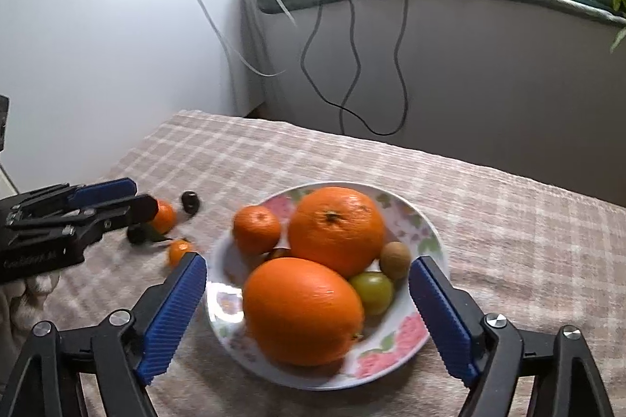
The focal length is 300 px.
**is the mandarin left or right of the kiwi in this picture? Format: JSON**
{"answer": "left"}

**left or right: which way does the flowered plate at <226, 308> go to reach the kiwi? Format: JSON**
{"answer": "right"}

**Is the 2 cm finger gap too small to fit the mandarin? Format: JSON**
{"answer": true}

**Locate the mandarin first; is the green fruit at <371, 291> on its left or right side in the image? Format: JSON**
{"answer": "right"}

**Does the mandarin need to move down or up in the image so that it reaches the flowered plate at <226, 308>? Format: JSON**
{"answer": "down"}

